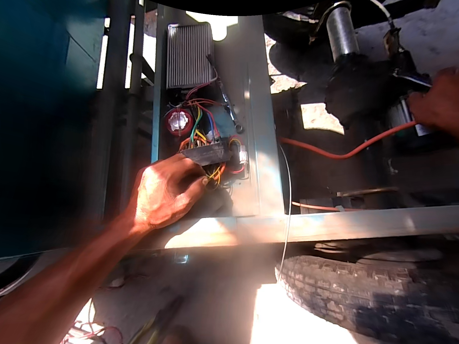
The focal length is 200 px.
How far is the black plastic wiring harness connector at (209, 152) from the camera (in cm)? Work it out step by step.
Opposite edges: (183, 154), (227, 144)
Physical size parallel to the image plane ≈ 8.1 cm
Size in pixels = sqrt((227 - 183)^2 + (154 - 144)^2) = 45 px
Distance = focal length * physical size / size in pixels = 200 * 8.1 / 45 = 36.0 cm
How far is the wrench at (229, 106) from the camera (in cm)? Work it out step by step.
Opposite edges: (217, 81), (241, 133)
Physical size parallel to the image plane ≈ 12.4 cm
Size in pixels = sqrt((241 - 217)^2 + (133 - 81)^2) = 57 px
Distance = focal length * physical size / size in pixels = 200 * 12.4 / 57 = 43.5 cm
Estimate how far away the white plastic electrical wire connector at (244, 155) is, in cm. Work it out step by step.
Opposite edges: (242, 145), (244, 163)
Physical size parallel to the image plane ≈ 3.5 cm
Size in pixels = sqrt((244 - 242)^2 + (163 - 145)^2) = 18 px
Distance = focal length * physical size / size in pixels = 200 * 3.5 / 18 = 38.9 cm
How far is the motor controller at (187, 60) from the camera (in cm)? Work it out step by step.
Opposite edges: (189, 24), (189, 88)
Physical size parallel to the image plane ≈ 13.4 cm
Size in pixels = 88 - 24 = 64 px
Distance = focal length * physical size / size in pixels = 200 * 13.4 / 64 = 41.9 cm
